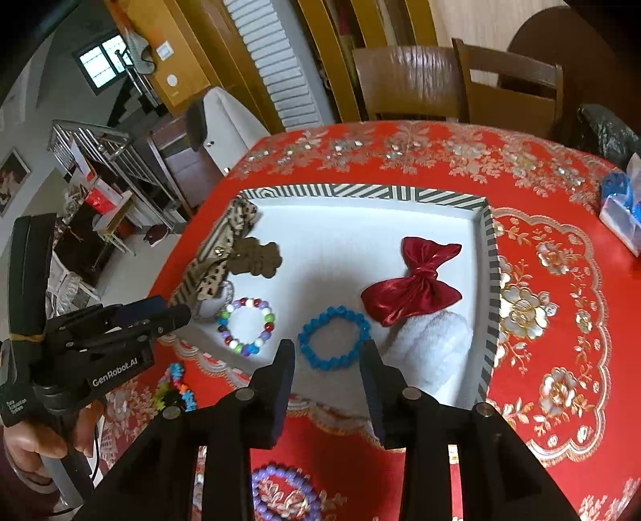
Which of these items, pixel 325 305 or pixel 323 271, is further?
pixel 323 271

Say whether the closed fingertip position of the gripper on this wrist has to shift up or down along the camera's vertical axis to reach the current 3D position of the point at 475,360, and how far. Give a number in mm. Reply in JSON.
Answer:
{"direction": "down", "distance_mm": 24}

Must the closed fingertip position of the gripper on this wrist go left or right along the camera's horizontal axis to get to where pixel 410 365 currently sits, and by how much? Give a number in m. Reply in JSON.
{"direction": "right", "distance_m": 0.058}

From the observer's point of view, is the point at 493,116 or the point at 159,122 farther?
the point at 159,122

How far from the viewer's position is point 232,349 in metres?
0.240

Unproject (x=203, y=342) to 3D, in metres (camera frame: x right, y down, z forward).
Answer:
(-0.138, 0.066, 0.257)

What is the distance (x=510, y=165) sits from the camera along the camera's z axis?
0.886 ft

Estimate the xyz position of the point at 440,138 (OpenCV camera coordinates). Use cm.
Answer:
(20.5, -25.5, 34.1)

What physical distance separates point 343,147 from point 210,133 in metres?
0.582

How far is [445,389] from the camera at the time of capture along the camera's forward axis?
168 millimetres

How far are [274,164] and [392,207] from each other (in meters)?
0.271

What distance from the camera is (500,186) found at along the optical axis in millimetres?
256

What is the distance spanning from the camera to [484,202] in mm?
207

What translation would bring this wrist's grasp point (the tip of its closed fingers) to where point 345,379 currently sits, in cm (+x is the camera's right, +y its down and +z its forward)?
(1.8, 4.4, 6.9)

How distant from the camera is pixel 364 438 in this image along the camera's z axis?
170mm

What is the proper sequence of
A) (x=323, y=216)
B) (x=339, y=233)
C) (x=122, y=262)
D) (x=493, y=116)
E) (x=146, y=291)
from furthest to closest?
1. (x=122, y=262)
2. (x=146, y=291)
3. (x=493, y=116)
4. (x=323, y=216)
5. (x=339, y=233)

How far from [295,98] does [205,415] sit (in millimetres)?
1108

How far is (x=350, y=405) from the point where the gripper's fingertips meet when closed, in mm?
88

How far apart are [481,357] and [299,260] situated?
0.210 metres

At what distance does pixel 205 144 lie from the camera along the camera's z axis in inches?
28.19

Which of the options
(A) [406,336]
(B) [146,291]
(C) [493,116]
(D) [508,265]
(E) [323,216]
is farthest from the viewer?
(B) [146,291]

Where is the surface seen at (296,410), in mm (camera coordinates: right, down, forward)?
(-23, 111, 198)

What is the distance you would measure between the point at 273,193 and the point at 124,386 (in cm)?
37.5

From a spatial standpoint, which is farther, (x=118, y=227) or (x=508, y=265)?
(x=118, y=227)

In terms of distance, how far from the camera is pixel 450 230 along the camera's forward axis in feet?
0.789

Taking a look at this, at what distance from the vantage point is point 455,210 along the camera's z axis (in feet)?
0.776

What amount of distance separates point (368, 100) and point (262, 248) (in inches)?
30.67
